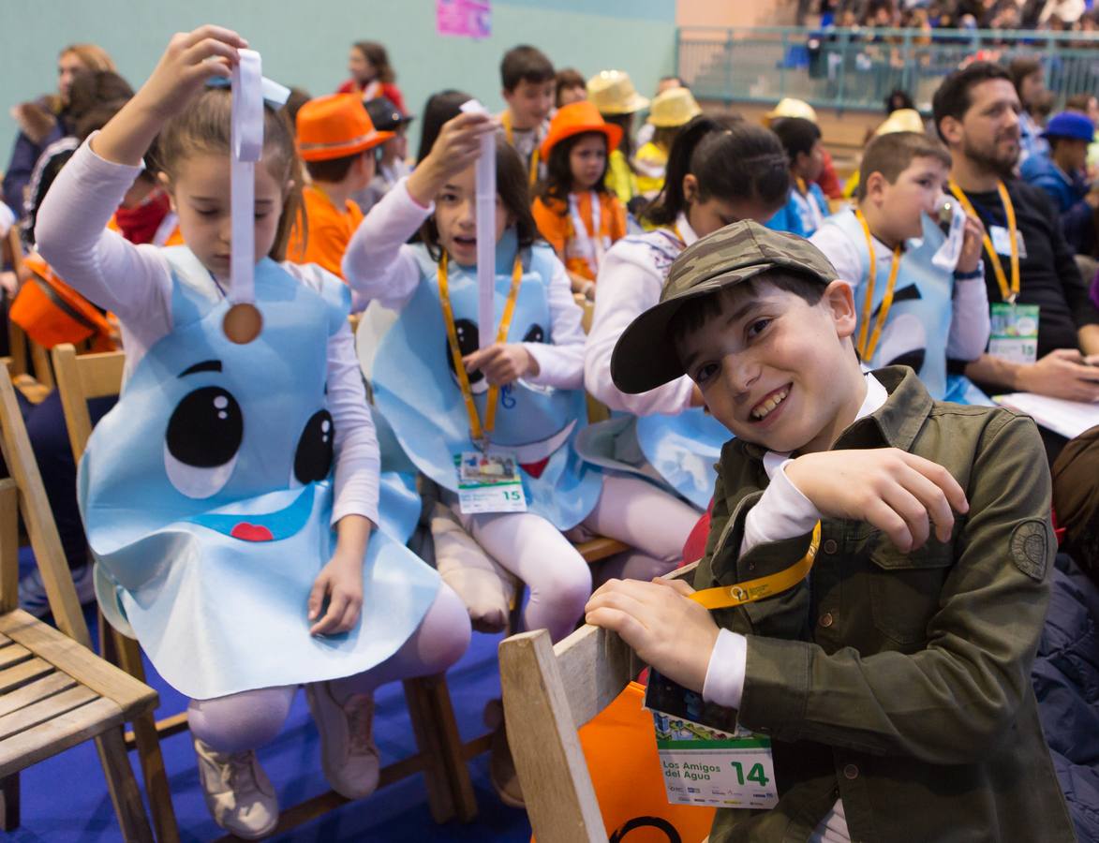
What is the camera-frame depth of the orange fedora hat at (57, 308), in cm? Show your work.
Opposite edges: (23, 264), (118, 343)
Actual span across the line of sight ≈ 31.5 cm
Span in the image = √((118 − 23)² + (343 − 264)²) = 124 px
Focal length ≈ 1020 px
Depth = focal length × actual span / span in the image = 1020 × 31.5 / 124 = 259.1 cm
